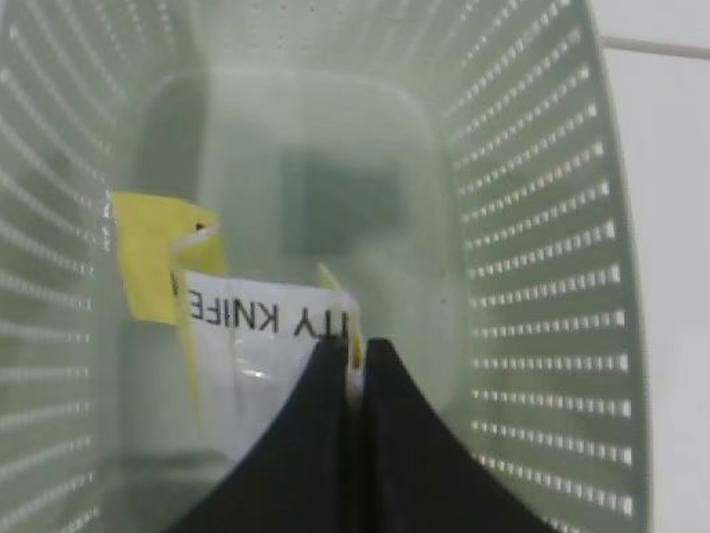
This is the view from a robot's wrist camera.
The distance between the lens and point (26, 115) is 16.8 cm.
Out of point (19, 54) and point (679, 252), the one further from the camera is point (679, 252).
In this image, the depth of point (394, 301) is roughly 24.2 cm.
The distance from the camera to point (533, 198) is 20.7 cm.
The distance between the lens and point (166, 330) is 22.7 cm.
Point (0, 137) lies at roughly 15.7 cm from the camera.
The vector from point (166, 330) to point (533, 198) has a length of 13.0 cm.
